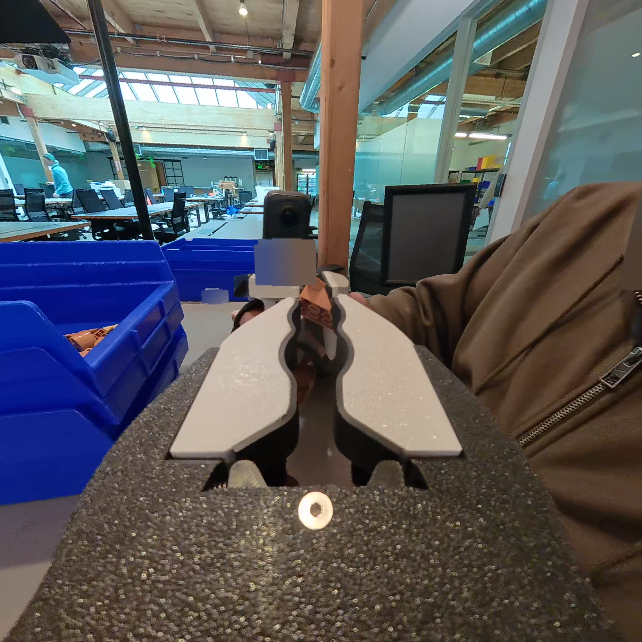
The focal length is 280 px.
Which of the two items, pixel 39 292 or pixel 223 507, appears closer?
pixel 223 507

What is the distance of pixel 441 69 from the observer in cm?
284.5

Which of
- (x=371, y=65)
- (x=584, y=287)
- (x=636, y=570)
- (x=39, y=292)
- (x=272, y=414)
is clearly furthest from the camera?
(x=371, y=65)

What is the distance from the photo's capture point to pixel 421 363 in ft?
0.287

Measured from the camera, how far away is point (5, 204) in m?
3.900

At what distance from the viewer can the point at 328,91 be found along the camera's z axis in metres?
1.425

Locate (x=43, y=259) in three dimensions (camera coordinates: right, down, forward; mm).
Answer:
(-326, -71, 326)

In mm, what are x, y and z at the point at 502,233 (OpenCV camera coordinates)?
(1300, -626, 2023)

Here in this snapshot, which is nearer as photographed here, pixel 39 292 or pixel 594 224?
pixel 594 224

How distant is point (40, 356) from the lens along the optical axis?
0.171 metres

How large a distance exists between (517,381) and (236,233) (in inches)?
77.92

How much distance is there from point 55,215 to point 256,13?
4584 mm

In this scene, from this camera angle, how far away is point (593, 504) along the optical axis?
18.8cm

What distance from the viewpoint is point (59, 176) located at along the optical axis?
4782 millimetres

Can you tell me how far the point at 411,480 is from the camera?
63 millimetres

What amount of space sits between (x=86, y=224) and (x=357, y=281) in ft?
8.434

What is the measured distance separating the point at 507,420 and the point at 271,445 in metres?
0.273

